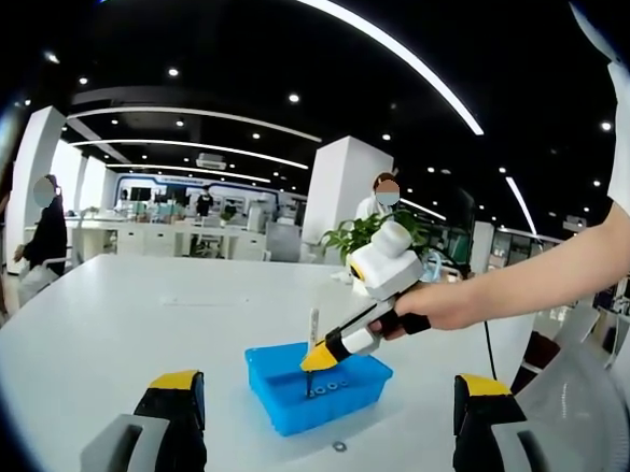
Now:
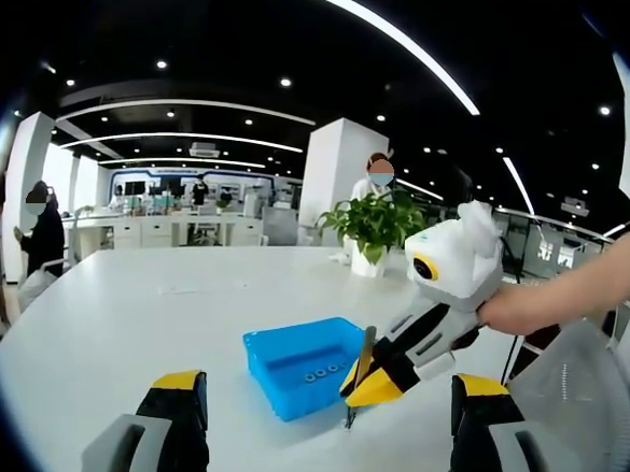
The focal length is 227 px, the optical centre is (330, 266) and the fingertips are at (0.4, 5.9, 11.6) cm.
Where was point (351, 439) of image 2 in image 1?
[351, 453]
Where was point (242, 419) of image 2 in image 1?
[242, 432]
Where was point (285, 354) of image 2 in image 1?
[286, 371]
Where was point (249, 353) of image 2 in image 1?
[250, 368]
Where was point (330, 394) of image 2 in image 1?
[330, 410]
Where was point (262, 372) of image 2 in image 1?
[262, 388]
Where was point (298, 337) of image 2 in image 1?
[299, 354]
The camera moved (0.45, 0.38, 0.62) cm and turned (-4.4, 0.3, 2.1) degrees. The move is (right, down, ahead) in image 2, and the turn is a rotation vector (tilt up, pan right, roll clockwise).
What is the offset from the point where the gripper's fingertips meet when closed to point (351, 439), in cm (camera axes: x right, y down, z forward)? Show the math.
In image 1: (351, 453)
Lens distortion: too large to triangulate
Depth by eye ≈ 19.0 cm
Right of the camera ≈ 2.2 cm
Down from the camera ≈ 18.5 cm
Offset = (right, down, depth) − fingertips = (2.2, 18.5, 19.0) − (0.4, 5.9, 11.6) = (1.8, 12.6, 7.4) cm
Between the fingers? no
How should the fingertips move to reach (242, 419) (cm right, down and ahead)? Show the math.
In image 1: (242, 432)
Lens distortion: too large to triangulate
Depth by eye ≈ 19.4 cm
Right of the camera ≈ -9.7 cm
Down from the camera ≈ 16.9 cm
Offset = (right, down, depth) − fingertips = (-9.7, 16.9, 19.4) − (0.4, 5.9, 11.6) = (-10.1, 11.0, 7.8) cm
Between the fingers? no
